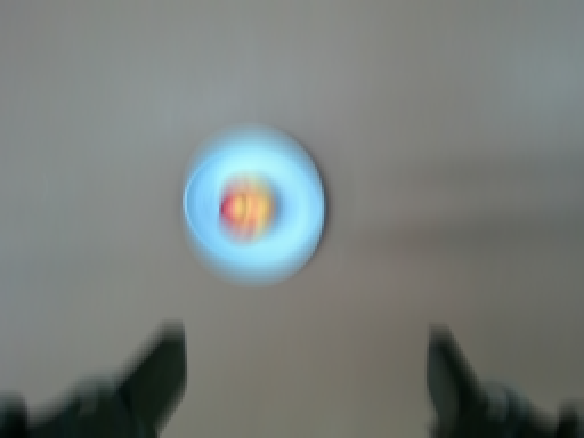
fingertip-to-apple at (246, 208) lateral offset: Left by 0.104 m.
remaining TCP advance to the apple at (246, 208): 0.378 m.
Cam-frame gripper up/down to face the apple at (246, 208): Up.
